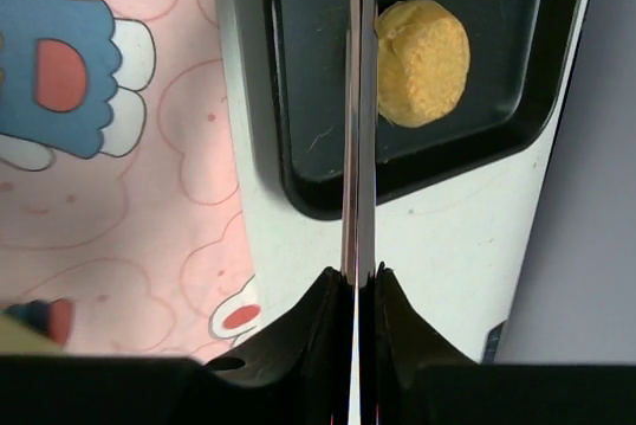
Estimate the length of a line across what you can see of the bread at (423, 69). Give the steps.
Real size ≈ 6.2 cm
Edge pixels: (422, 0), (424, 123)
Size in pixels = sqrt((424 - 422)^2 + (123 - 0)^2) = 123 px
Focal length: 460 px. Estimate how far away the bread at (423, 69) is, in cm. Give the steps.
Distance from the camera = focal length * real size / size in pixels = 460 * 6.2 / 123 = 23.2 cm
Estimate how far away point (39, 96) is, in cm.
17.1
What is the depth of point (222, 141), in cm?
22.5
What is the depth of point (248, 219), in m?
0.256
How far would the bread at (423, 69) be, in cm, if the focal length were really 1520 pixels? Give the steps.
Distance from the camera = focal length * real size / size in pixels = 1520 * 6.2 / 123 = 76.6 cm
